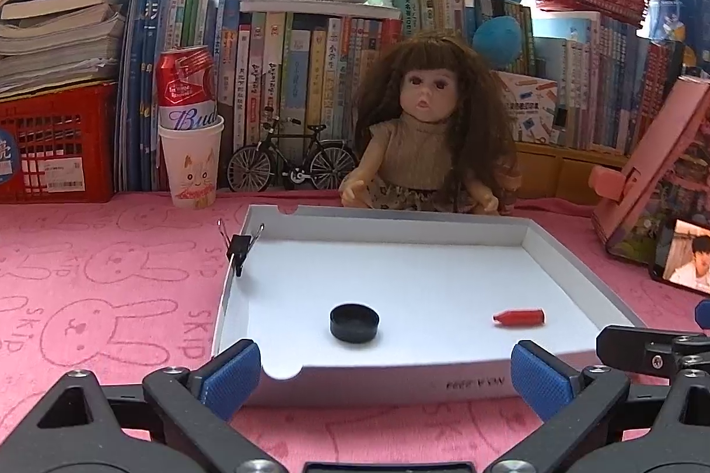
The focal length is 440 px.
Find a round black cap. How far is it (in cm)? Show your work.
Location: (354, 323)
Endpoints: (330, 323), (378, 323)
Size in the image = 378 - 330 = 48 px
Actual size: about 3.3 cm
Distance from the camera = focal length * actual size / size in the image = 440 * 3.3 / 48 = 30.2 cm
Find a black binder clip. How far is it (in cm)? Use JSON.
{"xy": [237, 244], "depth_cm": 32.8}
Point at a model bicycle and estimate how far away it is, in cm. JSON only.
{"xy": [256, 165], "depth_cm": 53.4}
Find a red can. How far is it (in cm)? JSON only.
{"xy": [185, 102], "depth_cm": 41.0}
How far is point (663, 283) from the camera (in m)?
0.446
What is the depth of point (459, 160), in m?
0.497
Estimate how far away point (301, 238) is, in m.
0.426
